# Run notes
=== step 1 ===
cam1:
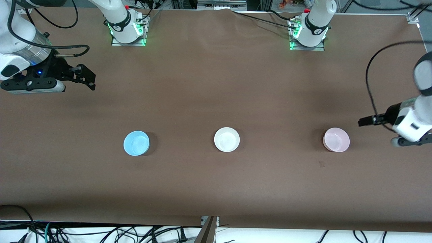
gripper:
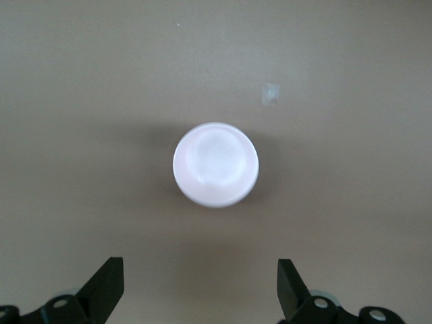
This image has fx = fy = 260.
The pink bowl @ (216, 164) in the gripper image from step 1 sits 16 inches from the camera.
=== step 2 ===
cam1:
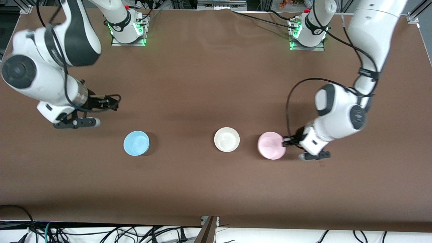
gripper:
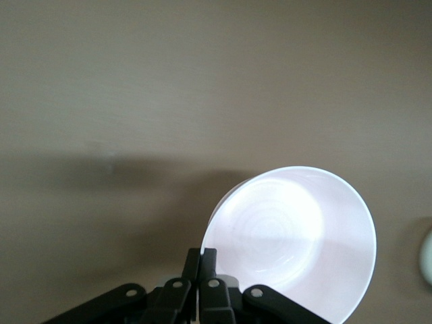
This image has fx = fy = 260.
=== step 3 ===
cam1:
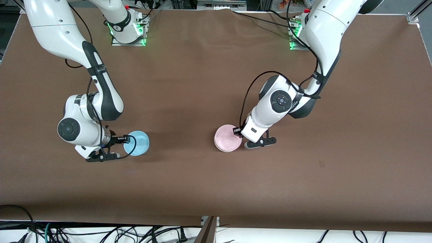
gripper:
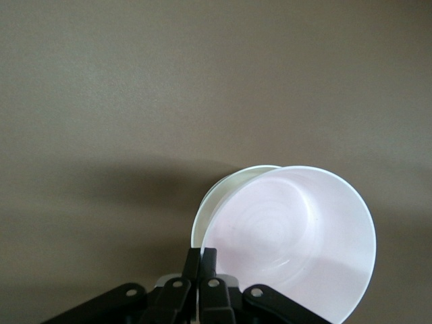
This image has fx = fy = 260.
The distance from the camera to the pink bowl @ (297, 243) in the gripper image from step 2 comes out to 8 inches.
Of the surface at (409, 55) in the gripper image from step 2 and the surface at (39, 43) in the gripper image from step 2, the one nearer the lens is the surface at (39, 43) in the gripper image from step 2.
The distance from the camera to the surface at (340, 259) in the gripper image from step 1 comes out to 18 inches.
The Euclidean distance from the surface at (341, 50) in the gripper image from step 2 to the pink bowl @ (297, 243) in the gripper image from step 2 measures 9 inches.
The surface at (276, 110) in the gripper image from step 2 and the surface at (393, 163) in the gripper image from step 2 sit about 7 inches from each other.
